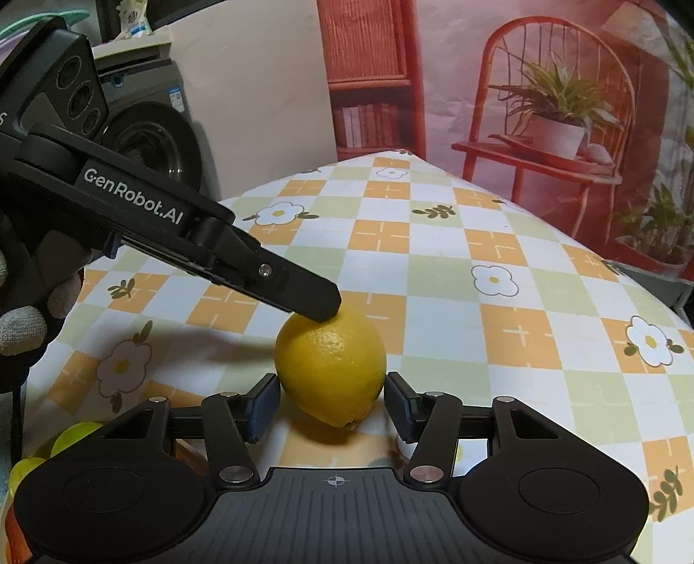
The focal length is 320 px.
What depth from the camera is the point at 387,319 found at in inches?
8.61

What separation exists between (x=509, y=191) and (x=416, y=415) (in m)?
0.750

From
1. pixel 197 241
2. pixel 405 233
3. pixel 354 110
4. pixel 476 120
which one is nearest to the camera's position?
pixel 197 241

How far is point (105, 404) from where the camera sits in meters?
0.183

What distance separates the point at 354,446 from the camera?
15.5 cm

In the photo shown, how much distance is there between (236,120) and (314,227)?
0.963 m

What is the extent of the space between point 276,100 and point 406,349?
104.6cm

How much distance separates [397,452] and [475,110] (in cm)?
69.6

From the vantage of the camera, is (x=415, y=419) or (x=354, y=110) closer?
(x=415, y=419)

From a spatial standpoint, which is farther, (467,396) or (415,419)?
(467,396)

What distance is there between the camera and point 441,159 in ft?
2.155

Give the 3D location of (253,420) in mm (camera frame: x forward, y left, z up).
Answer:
(98, 25, -38)

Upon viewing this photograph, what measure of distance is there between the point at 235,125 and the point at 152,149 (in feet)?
1.038

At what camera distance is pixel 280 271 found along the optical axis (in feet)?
0.409

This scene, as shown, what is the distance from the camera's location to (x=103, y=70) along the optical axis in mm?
614

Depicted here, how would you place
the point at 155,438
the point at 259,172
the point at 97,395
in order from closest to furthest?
the point at 155,438 → the point at 97,395 → the point at 259,172

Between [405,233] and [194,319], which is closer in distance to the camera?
[194,319]

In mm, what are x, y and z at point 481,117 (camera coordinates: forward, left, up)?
(564, -322, 404)

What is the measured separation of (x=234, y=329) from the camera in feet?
0.743

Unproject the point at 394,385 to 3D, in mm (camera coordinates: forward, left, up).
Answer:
(123, -24, -32)

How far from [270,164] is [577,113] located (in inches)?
39.74

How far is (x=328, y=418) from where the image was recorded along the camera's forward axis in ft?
0.433

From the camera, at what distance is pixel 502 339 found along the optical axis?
0.634 feet
